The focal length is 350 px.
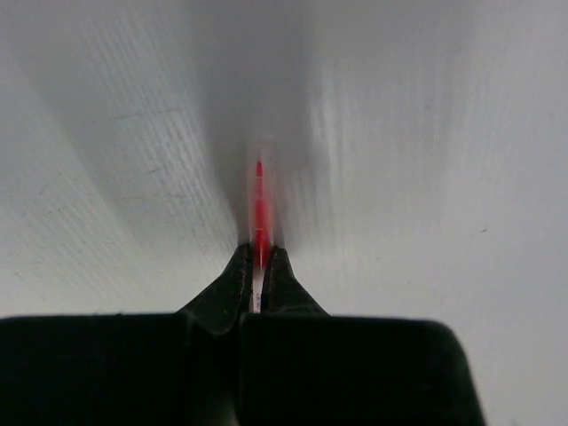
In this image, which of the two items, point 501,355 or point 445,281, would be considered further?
point 501,355

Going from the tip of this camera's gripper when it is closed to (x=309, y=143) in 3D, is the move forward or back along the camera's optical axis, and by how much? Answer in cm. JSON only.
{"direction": "back", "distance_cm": 3.2}

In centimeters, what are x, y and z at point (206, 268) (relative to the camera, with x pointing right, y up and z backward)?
(-3.2, -2.3, -15.6)

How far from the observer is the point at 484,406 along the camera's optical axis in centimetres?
28.3

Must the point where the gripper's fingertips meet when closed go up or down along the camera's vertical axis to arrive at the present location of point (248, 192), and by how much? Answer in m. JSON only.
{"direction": "up", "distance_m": 0.026}

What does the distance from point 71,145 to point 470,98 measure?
0.427 ft

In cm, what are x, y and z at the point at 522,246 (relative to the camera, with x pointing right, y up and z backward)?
(11.1, -1.4, -15.7)

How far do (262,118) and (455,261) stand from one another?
114mm

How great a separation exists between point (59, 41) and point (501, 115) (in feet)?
0.447

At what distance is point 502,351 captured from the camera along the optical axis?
0.222 meters

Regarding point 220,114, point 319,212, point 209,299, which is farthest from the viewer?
point 319,212

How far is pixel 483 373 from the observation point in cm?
24.2

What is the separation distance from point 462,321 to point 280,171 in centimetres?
14.7

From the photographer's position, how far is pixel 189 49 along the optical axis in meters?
0.097

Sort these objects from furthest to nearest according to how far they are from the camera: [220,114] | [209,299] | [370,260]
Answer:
[370,260], [220,114], [209,299]

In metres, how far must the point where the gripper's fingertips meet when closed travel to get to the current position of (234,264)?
0.033

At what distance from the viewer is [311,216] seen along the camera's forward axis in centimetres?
13.9

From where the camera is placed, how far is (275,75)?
0.103 meters

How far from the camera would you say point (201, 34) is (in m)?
0.094

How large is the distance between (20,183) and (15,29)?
0.175 ft

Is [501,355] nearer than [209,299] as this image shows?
No

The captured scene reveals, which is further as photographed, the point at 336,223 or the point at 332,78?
the point at 336,223

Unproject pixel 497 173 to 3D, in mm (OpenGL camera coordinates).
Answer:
(83, 16, -130)

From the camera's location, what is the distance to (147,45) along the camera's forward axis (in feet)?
0.313

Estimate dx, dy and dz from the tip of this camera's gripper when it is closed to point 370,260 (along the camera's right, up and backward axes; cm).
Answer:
(4.8, -0.3, -0.9)

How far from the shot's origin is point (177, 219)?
0.448ft

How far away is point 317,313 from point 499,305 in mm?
157
